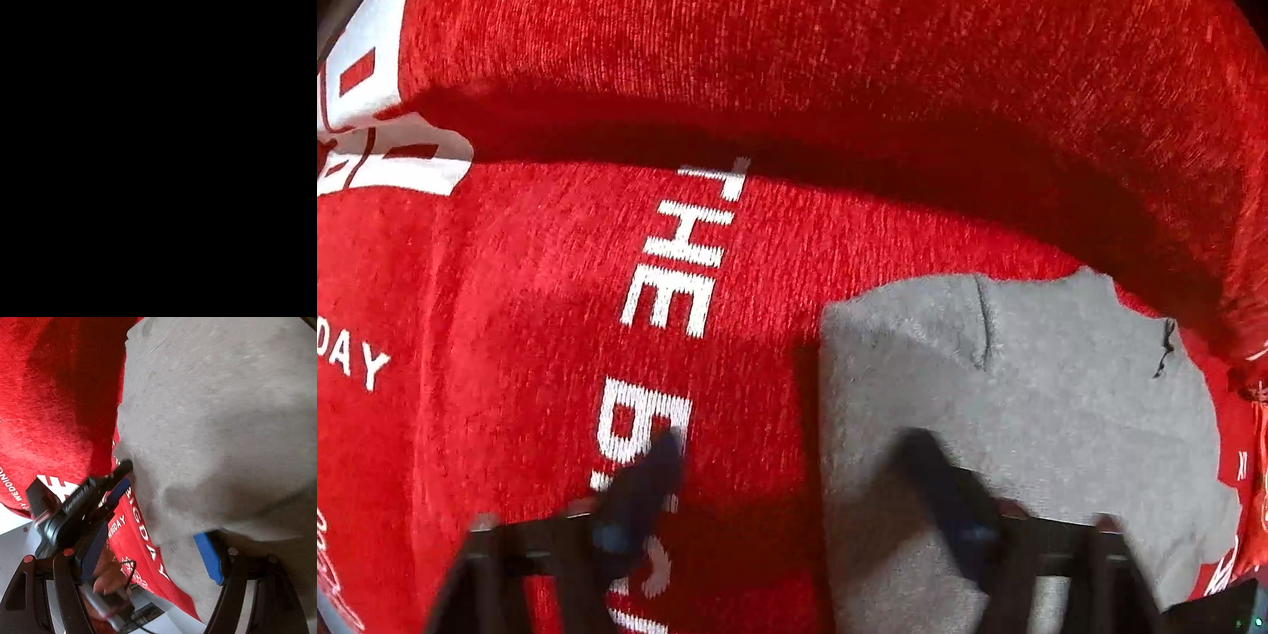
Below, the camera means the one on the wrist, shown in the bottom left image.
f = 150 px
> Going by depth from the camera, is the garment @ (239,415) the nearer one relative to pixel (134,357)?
yes
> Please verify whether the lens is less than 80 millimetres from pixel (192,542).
no
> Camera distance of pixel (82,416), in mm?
Around 210 millimetres.
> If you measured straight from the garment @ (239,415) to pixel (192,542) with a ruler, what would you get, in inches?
They're about 4.2 inches apart.
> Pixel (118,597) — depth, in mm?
Maybe 129 millimetres.
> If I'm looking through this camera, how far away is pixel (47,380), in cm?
It's roughly 12.3 centimetres from the lens.
